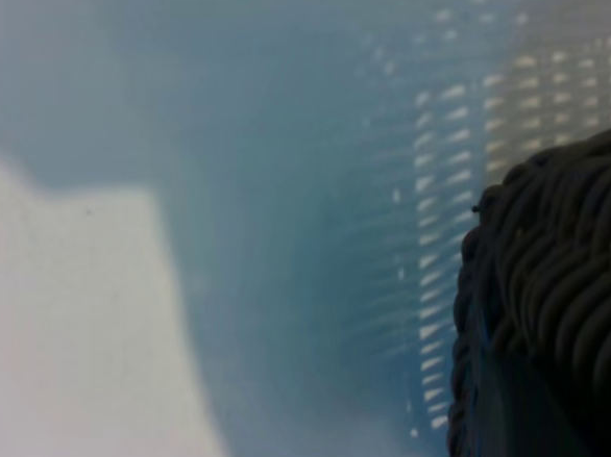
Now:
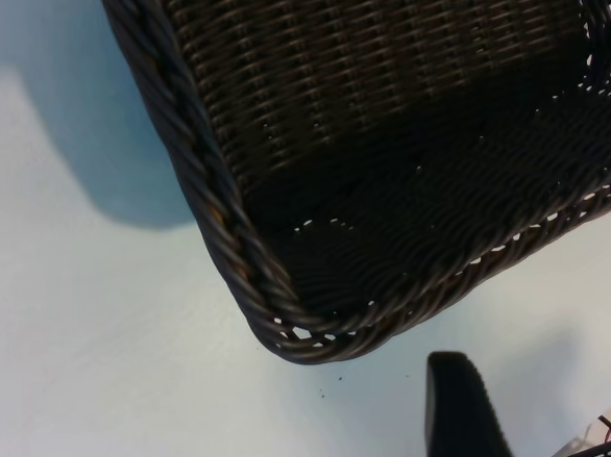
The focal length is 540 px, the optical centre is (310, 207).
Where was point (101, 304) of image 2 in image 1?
out of view
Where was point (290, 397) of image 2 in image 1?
out of view
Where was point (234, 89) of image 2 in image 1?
out of view
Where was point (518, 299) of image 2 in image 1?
out of view
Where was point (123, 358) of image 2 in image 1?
out of view
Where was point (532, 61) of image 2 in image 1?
out of view
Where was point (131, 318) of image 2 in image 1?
out of view
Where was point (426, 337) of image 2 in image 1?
out of view
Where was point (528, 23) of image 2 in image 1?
out of view
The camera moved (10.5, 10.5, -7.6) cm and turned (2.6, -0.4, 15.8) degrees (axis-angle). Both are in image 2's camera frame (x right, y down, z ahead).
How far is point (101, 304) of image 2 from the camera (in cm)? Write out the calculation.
Match in image 1: out of view, so can't triangulate
Estimated depth ≈ 19.0 cm
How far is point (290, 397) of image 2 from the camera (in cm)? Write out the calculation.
Match in image 1: out of view, so can't triangulate
Estimated depth ≈ 23.6 cm
